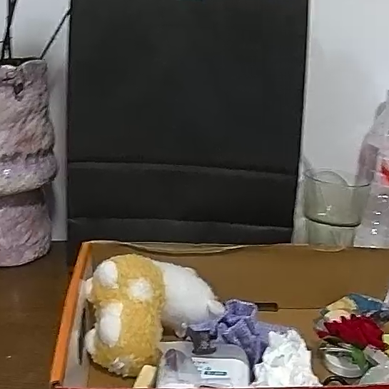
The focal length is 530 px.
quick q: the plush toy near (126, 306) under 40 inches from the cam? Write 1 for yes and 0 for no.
1
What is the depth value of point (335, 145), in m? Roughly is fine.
0.70 meters.
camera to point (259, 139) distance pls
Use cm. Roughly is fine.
Around 57 centimeters.
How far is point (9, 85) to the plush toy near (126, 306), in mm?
Straight line: 287 millimeters.
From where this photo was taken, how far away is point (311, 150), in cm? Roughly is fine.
70 centimeters or so.
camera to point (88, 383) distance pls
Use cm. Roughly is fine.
Point (88, 383) sits about 39 centimeters away.
